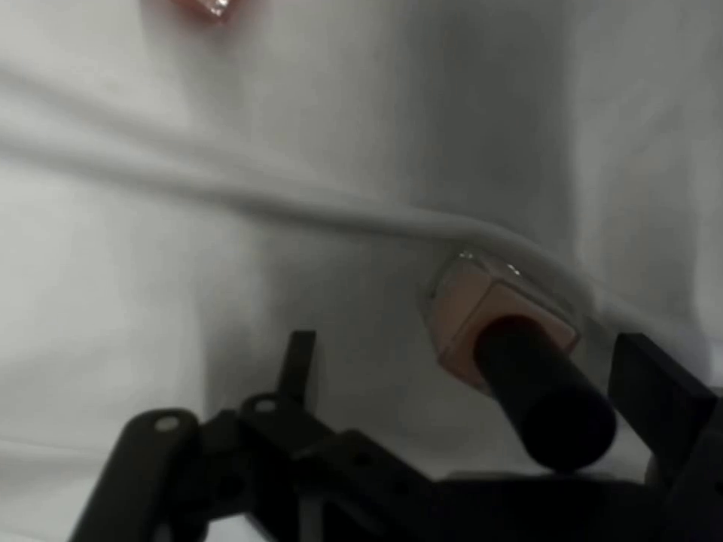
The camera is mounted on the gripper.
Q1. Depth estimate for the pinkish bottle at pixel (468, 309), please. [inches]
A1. approximately 5.6 in

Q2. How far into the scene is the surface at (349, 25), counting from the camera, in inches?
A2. approximately 5.9 in

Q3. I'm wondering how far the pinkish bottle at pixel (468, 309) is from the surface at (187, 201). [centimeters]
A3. approximately 8.7 cm

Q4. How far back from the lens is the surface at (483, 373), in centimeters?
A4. approximately 13.5 cm

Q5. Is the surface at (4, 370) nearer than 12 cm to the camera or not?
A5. no

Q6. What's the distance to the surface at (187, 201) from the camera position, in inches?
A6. approximately 6.4 in

